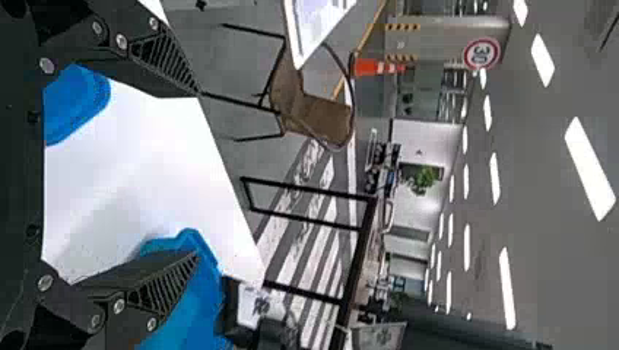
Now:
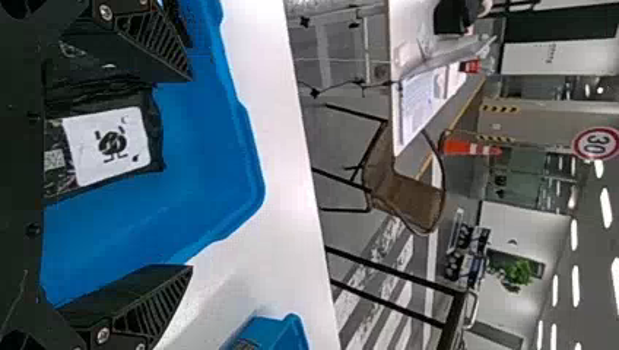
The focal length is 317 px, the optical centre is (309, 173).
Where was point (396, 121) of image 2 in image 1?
[292, 31]
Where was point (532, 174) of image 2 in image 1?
[432, 90]
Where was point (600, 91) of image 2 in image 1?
[485, 5]
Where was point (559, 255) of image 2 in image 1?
[454, 159]
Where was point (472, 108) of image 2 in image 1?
[378, 27]
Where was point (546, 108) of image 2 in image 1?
[442, 24]
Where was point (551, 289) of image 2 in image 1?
[448, 187]
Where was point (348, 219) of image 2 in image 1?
[266, 148]
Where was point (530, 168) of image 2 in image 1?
[431, 85]
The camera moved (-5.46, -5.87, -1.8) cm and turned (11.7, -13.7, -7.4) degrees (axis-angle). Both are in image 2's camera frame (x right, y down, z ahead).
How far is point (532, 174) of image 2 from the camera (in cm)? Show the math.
Match in image 1: (432, 90)
Lens distortion: small
Without the rotation = (432, 90) rotated by (-11.7, 13.7, 7.4) degrees = (532, 173)
Parallax in y = 173 − 174 = -1 px, too small to triangulate
Depth ≈ 853.2 cm
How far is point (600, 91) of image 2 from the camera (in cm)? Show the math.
Match in image 1: (485, 5)
Lens distortion: small
Without the rotation = (485, 5) rotated by (-11.7, 13.7, 7.4) degrees = (600, 89)
Parallax in y = 89 − 91 = -2 px, too small to triangulate
Depth ≈ 758.7 cm
